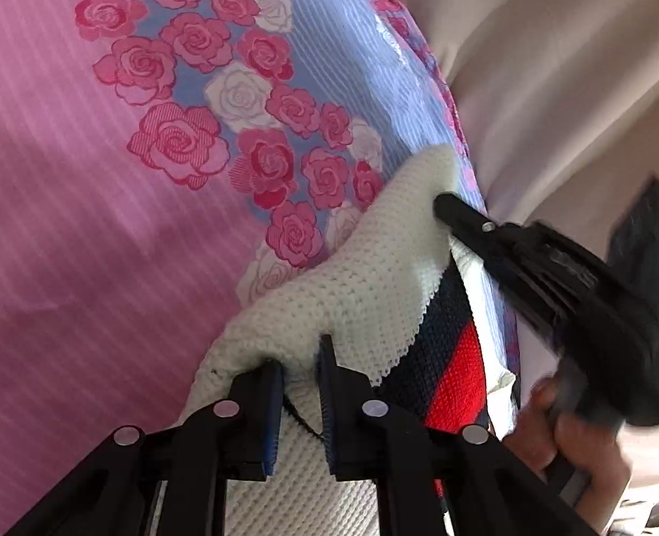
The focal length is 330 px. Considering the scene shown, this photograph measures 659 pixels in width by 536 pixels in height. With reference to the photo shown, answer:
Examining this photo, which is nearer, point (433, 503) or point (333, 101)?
point (433, 503)

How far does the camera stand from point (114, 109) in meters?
0.089

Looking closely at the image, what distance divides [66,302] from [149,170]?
0.054 metres

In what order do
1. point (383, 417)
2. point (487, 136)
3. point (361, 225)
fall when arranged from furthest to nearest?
point (487, 136) → point (361, 225) → point (383, 417)

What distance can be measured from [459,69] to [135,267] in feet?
1.368

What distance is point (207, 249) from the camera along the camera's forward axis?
117 millimetres

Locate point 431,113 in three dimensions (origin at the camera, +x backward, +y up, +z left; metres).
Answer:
(-0.297, 0.156, -0.107)

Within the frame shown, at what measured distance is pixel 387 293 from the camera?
15.7 cm

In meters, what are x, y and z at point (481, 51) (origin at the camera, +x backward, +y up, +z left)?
(-0.299, 0.255, -0.189)

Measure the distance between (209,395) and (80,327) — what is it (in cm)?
5.0

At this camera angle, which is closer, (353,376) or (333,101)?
(353,376)

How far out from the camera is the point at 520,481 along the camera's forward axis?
5.2 centimetres

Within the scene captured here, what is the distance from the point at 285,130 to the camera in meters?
0.151

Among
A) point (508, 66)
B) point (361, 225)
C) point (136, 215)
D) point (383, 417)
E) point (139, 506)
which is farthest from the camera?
point (508, 66)

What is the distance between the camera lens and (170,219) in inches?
4.17

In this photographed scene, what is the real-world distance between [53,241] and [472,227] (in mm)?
208

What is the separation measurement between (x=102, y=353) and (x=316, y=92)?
168mm

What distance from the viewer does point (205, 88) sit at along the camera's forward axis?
4.63 inches

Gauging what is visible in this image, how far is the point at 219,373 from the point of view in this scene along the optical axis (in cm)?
10.5

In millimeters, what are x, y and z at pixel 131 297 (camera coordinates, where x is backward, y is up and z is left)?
(-94, -10, 65)

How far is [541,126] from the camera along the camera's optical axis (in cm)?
30.0

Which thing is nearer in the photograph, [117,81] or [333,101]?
[117,81]

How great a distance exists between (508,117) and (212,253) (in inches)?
15.11
